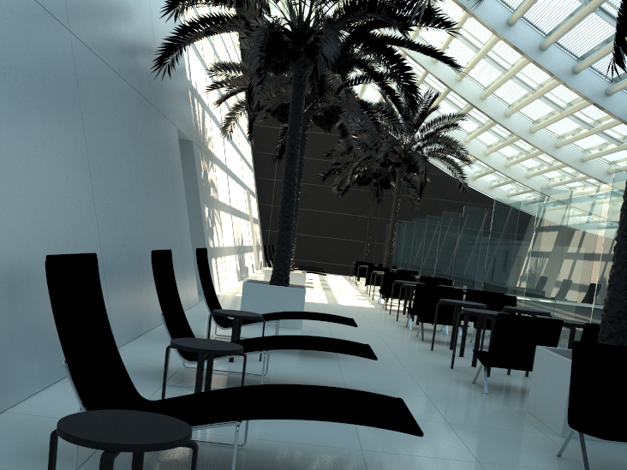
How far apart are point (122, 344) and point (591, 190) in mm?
6997

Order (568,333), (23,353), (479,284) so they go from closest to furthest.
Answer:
1. (23,353)
2. (568,333)
3. (479,284)

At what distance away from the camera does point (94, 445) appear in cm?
283

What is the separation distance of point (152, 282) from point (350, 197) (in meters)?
27.1

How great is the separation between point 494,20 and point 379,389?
1327 centimetres

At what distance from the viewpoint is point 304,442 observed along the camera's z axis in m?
5.03

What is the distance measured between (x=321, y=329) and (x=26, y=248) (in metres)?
6.89

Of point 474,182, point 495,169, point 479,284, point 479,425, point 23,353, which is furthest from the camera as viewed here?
point 474,182

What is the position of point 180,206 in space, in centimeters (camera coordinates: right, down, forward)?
(-236, -48, 1345)

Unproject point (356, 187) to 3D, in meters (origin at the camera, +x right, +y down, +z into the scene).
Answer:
(2.11, -2.28, 37.06)

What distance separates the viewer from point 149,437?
9.68 ft

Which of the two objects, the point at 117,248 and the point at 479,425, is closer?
the point at 479,425

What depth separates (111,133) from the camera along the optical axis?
9.14 metres

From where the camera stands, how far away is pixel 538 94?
21044 mm

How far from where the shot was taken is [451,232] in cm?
2030

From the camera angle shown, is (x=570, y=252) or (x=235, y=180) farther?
(x=235, y=180)

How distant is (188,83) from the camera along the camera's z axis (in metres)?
16.6

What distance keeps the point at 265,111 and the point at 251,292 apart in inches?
215

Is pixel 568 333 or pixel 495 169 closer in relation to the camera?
pixel 568 333

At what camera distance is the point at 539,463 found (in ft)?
16.9

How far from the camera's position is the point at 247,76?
677 inches

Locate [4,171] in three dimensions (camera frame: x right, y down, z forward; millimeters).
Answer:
(-2276, -454, 5664)

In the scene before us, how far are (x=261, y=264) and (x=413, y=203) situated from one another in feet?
24.1
